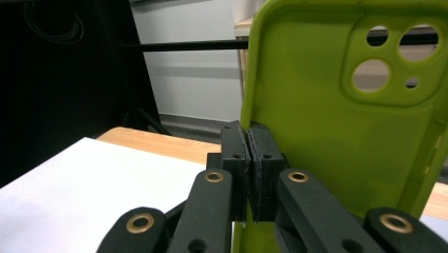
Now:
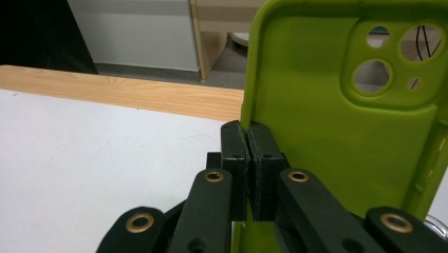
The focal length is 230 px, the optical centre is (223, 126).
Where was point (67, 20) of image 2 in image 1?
[145, 84]
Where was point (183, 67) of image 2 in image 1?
[231, 120]
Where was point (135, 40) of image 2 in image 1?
[193, 97]
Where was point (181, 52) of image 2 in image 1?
[231, 107]
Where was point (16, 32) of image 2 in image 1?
[110, 93]
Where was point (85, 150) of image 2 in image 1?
[182, 192]
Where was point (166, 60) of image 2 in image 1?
[217, 114]
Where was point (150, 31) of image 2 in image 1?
[206, 90]
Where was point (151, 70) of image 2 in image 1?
[204, 121]
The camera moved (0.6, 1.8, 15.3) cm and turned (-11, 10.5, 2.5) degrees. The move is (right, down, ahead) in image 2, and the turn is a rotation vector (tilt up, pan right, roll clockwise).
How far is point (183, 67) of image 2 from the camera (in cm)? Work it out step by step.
In image 1: (231, 120)
Lens distortion: small
With the camera's turn undone = (231, 120) rotated by (11, -10.5, -2.5) degrees = (187, 75)
Parallax in y = 75 - 67 = 8 px, too small to triangulate
Depth by eye ≈ 148.2 cm
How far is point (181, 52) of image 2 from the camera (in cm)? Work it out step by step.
In image 1: (231, 107)
Lens distortion: small
With the camera's turn undone = (231, 107) rotated by (11, -10.5, -2.5) degrees = (186, 61)
Parallax in y = 61 - 52 = 9 px, too small to triangulate
Depth by eye ≈ 140.2 cm
